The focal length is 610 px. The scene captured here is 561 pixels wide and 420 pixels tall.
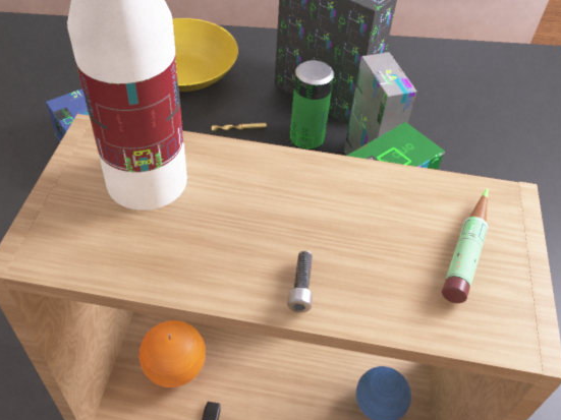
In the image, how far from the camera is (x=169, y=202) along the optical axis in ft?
1.46

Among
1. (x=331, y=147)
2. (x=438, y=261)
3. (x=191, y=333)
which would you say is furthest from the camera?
(x=331, y=147)

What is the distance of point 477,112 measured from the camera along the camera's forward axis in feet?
3.31

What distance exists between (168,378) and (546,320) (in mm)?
378

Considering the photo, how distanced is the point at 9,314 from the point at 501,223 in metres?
0.36

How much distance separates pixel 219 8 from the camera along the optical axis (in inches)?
50.37

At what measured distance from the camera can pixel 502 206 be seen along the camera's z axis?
460 millimetres

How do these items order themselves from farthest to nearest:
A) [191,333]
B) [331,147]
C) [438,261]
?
[331,147], [191,333], [438,261]

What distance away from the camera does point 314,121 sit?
87.7 centimetres

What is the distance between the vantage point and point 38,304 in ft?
1.50

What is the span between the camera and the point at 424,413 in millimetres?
656

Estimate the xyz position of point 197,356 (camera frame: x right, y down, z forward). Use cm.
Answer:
(-8.7, 15.2, 63.0)

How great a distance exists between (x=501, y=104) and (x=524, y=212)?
62.4 centimetres

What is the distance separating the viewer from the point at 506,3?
49.27 inches

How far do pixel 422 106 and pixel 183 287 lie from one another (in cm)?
71.6

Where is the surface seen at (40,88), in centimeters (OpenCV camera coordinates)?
(-39.5, -19.9, 98.9)

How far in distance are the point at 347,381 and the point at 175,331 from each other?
0.20 m

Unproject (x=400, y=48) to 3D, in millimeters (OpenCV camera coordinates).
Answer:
(221, -298, 1115)

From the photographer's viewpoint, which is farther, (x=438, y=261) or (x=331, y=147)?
(x=331, y=147)

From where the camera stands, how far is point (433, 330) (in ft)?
1.28

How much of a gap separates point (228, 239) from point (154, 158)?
0.252 ft
